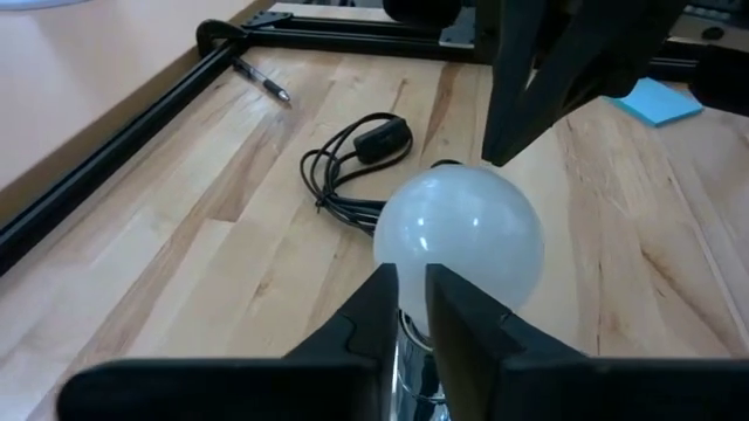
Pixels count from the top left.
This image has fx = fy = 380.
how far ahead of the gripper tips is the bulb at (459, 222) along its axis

16 millimeters

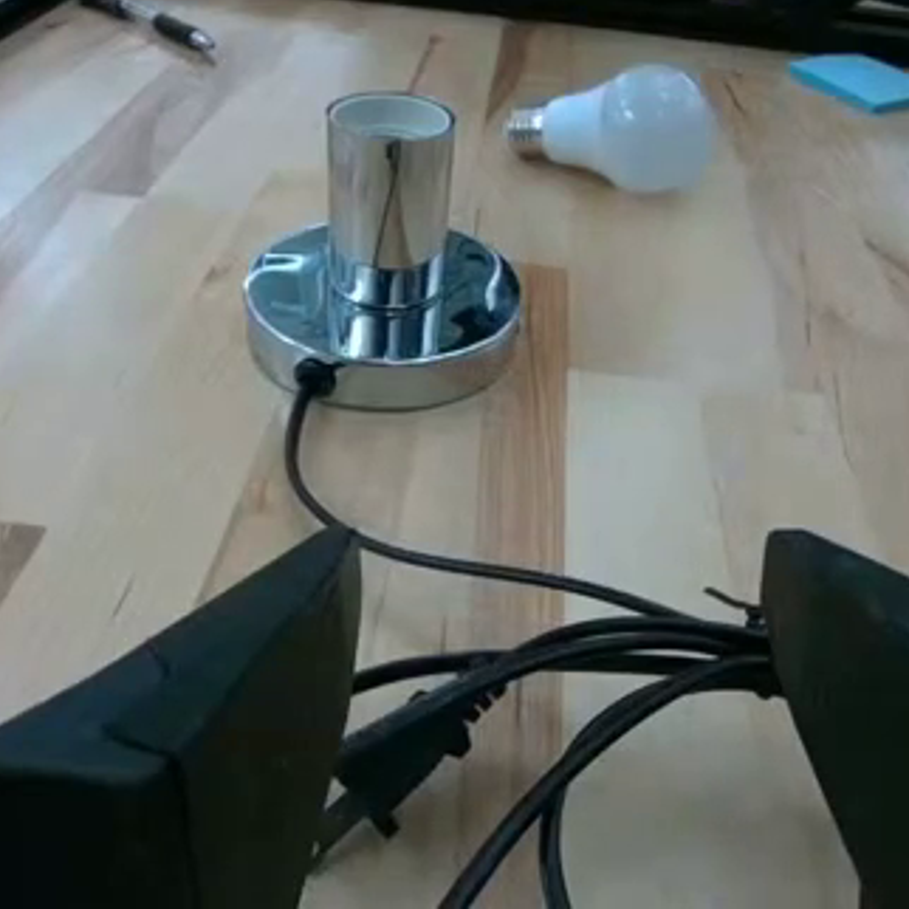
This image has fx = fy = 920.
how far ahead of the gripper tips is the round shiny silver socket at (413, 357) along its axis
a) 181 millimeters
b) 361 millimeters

a

